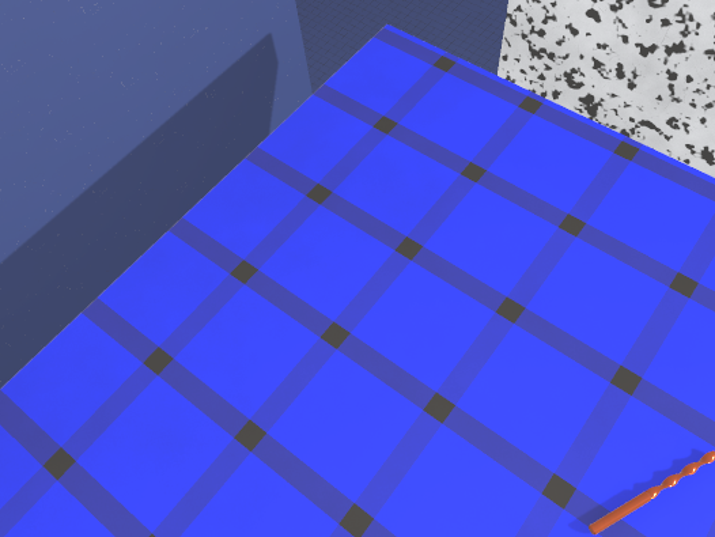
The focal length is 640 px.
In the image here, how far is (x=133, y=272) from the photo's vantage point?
323mm

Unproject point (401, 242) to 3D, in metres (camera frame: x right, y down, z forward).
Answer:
(0.022, -0.013, 0.320)

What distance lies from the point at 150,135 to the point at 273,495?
0.853 feet

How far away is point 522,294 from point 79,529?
21.8 centimetres

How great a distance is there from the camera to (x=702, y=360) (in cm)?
27.7

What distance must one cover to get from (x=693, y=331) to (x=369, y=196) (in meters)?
0.169

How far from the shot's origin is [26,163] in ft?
1.172

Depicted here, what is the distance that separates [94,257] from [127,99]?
112 millimetres

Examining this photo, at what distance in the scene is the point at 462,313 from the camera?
0.977 ft

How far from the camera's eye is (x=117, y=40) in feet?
1.192

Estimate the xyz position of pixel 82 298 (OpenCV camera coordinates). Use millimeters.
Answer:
(-191, 21, 447)

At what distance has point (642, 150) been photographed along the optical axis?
33.8 cm

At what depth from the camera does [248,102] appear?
482 mm

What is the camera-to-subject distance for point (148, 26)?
14.79 inches

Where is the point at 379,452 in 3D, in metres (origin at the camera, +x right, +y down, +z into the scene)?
(0.010, 0.078, 0.268)

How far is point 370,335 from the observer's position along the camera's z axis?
0.970ft

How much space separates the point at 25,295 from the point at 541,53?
47.2cm

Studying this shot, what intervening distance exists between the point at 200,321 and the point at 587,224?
0.197 meters
